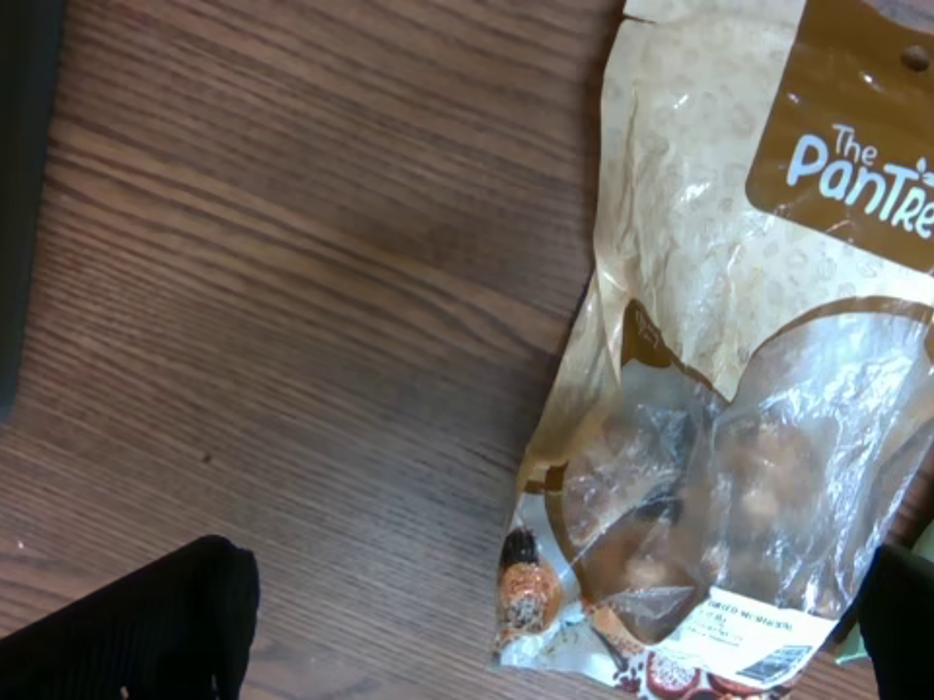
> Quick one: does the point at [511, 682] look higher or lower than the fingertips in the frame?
lower
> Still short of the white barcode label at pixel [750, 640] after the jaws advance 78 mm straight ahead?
no
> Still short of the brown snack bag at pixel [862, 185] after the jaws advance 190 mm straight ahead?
no
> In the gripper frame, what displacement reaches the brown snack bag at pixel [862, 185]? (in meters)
0.080 m to the right, 0.040 m up and 0.090 m forward
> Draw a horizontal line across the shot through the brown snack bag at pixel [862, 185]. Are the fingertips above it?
no
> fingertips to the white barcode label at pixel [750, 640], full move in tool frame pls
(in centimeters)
6.1 cm to the right, 8.7 cm down and 5.9 cm forward
